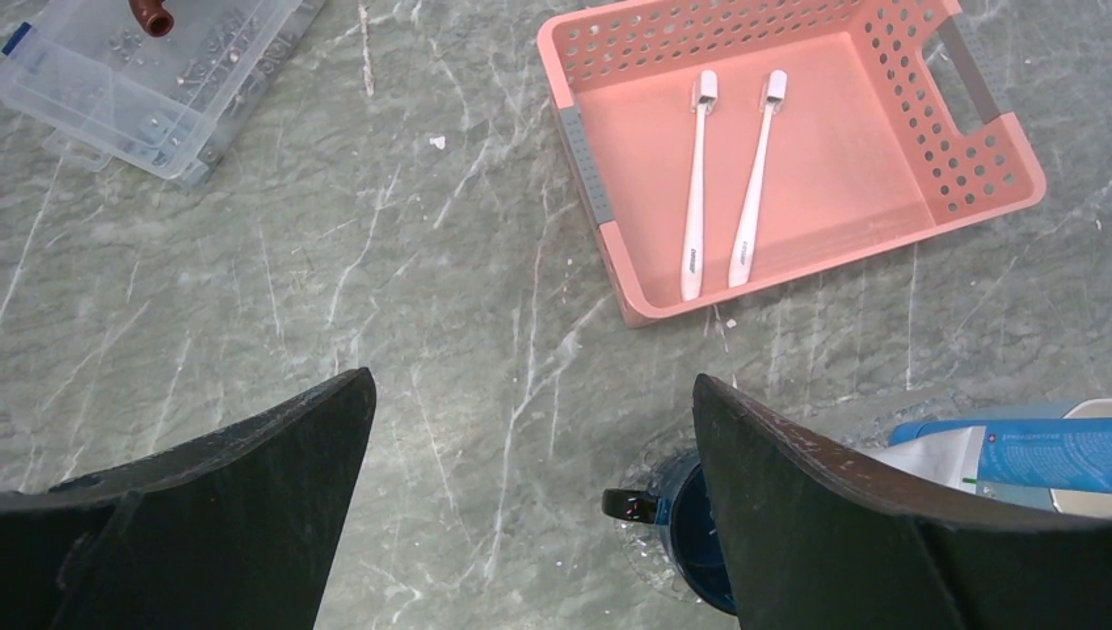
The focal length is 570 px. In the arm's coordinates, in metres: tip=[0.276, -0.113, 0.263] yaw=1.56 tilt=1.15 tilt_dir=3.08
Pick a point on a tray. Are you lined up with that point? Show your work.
Tray: at (881, 180)
Going straight down, the gripper lands at: (508, 436)
Error right in the picture ≈ 0.293 m
Error up in the picture ≈ 0.203 m
Picture right, in the arm's axes = (cos(yaw), sin(yaw)) = (cos(1.56), sin(1.56)) = (0.011, 1.000)
Picture up, in the arm's axes = (-sin(yaw), cos(yaw)) = (-1.000, 0.011)
Move = error right · picture right + error up · picture up = 0.293 · (0.011, 1.000) + 0.203 · (-1.000, 0.011) = (-0.200, 0.295) m
Target = tip + move = (0.276, -0.113) + (-0.200, 0.295) = (0.076, 0.182) m
Length of the move = √((-0.200)² + 0.295²) = 0.356 m
Lined up (within 0.02 m)? 0.356 ≥ 0.02, so no
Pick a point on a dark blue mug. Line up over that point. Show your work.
Dark blue mug: at (673, 508)
Going straight down, the gripper lands at: (508, 436)
Error right in the picture ≈ 0.087 m
Error up in the picture ≈ -0.041 m
Picture right, in the arm's axes = (cos(yaw), sin(yaw)) = (cos(1.56), sin(1.56)) = (0.011, 1.000)
Picture up, in the arm's axes = (-sin(yaw), cos(yaw)) = (-1.000, 0.011)
Move = error right · picture right + error up · picture up = 0.087 · (0.011, 1.000) + (-0.041) · (-1.000, 0.011) = (0.042, 0.087) m
Target = tip + move = (0.276, -0.113) + (0.042, 0.087) = (0.318, -0.026) m
Length of the move = √(0.042² + 0.087²) = 0.097 m
Lined up before the move (within 0.02 m)? 0.097 ≥ 0.02, so no
